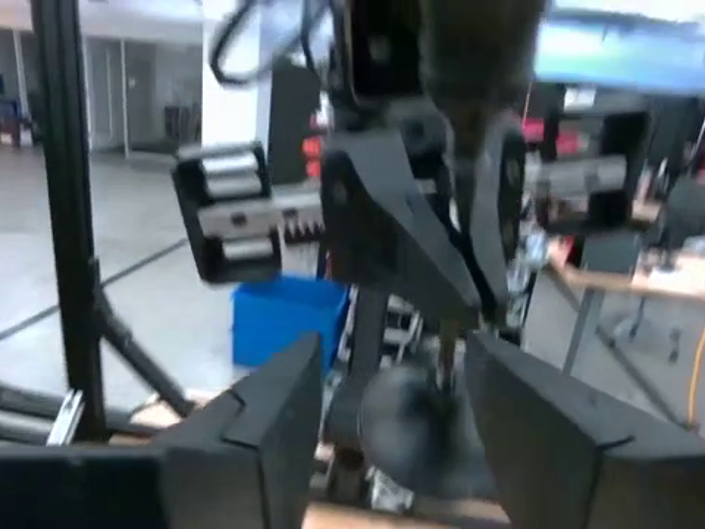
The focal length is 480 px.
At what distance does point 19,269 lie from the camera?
3.32 metres

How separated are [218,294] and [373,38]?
3250mm

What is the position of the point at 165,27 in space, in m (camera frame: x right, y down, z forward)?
(-2.161, -2.733, 5.410)

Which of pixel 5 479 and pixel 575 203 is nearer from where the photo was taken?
pixel 5 479

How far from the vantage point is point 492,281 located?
127 mm

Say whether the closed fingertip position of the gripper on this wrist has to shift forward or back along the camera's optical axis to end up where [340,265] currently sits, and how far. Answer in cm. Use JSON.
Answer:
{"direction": "forward", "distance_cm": 6.8}

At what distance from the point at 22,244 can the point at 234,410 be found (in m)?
4.57

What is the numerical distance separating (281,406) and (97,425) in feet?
2.27

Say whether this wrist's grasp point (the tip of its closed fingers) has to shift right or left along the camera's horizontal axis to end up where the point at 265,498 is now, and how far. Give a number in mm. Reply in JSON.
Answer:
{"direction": "left", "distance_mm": 20}

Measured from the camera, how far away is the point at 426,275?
0.14 meters

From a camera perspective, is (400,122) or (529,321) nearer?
(400,122)

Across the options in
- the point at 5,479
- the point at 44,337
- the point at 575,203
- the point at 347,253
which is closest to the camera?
the point at 5,479

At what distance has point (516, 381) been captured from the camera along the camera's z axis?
0.262 feet

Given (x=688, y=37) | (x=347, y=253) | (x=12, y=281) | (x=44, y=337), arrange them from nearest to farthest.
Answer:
(x=347, y=253) < (x=44, y=337) < (x=12, y=281) < (x=688, y=37)

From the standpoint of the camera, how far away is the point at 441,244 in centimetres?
13.9

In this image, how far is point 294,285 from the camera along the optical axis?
2.61 meters

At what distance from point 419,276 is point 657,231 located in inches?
110.83

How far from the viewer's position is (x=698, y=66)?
4587mm

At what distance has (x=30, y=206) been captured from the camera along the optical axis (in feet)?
15.55

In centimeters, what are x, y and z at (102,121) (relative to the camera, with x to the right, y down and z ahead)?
(-296.7, -169.5, 554.6)

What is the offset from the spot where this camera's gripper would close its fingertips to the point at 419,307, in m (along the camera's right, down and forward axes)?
(0.011, -0.006, 0.034)

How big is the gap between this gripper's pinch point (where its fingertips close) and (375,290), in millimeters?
63

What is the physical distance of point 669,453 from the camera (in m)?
0.06

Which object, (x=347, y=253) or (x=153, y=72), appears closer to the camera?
(x=347, y=253)

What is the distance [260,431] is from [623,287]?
2234 millimetres

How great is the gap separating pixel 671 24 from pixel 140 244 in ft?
17.69

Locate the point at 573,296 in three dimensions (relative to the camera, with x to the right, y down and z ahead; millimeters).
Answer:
(1794, 257, 3867)
